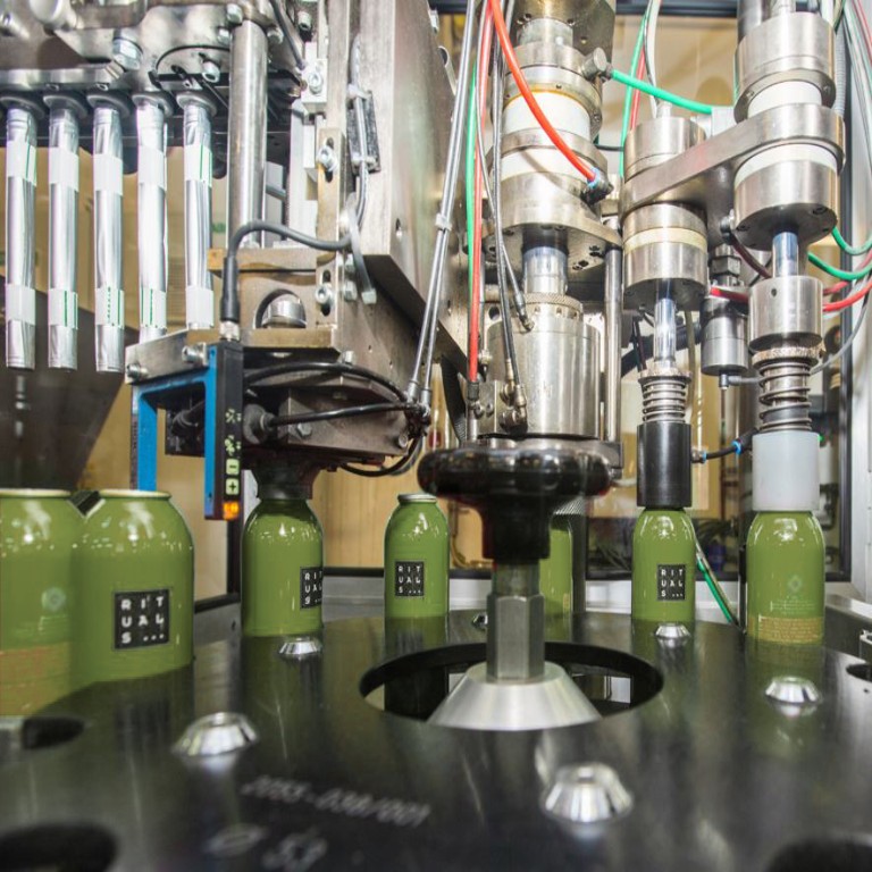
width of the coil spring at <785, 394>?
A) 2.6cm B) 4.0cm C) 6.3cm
B

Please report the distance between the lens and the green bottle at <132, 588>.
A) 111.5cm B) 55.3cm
B

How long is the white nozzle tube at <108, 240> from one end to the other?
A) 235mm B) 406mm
A

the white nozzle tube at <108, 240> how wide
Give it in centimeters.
2.4cm

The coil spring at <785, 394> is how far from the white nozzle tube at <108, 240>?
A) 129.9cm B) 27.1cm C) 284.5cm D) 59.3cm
D

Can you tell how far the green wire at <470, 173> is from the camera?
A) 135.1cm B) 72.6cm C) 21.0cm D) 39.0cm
B

